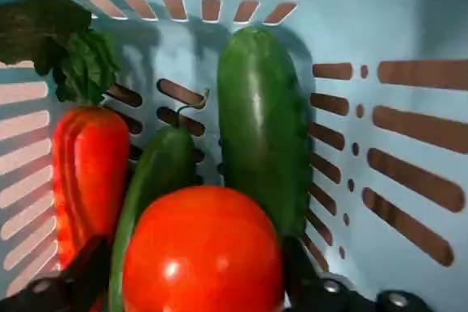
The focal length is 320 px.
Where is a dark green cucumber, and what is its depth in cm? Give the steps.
Position in the image: (263, 108)
Opposite edges: (221, 134), (307, 129)
Size in pixels = sqrt((307 - 221)^2 + (134 - 129)^2) = 86 px
Real size: about 4.9 cm
Depth = focal length * real size / size in pixels = 320 * 4.9 / 86 = 18.2 cm
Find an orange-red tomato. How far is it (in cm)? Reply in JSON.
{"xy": [203, 262], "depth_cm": 11.6}
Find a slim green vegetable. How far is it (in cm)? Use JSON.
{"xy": [165, 169], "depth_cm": 17.7}
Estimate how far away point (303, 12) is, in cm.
14.7
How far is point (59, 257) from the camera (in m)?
0.198
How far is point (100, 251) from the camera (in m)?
0.131
